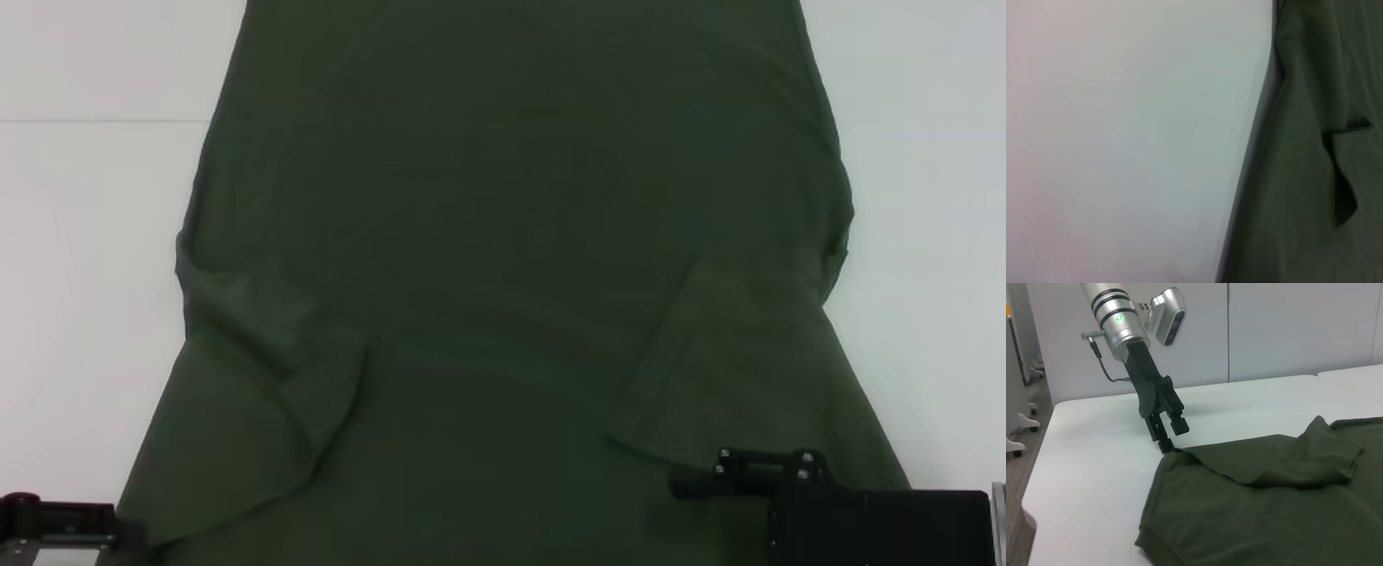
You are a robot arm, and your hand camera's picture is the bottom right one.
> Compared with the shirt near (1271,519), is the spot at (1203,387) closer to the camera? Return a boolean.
False
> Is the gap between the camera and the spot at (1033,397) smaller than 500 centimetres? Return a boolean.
True
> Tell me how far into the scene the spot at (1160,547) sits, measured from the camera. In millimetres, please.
I'd say 311 millimetres.
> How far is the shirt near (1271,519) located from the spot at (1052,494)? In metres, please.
roughly 0.255 metres
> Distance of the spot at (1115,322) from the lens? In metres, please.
Roughly 0.485 metres from the viewpoint.
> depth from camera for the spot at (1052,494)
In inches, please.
It's roughly 16.8 inches from the lens.
